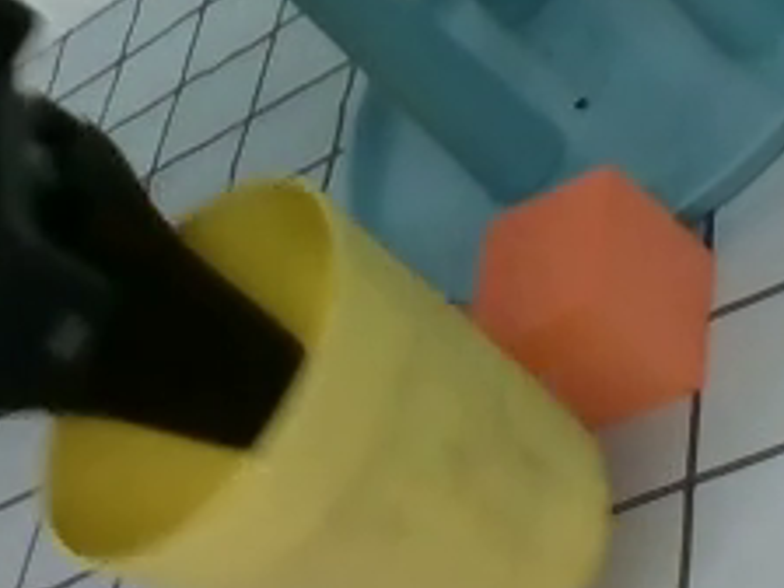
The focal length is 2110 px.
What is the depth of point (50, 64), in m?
0.708
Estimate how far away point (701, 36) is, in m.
0.444
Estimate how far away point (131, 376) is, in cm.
32.1
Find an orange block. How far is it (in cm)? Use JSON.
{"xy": [593, 295], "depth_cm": 37.5}
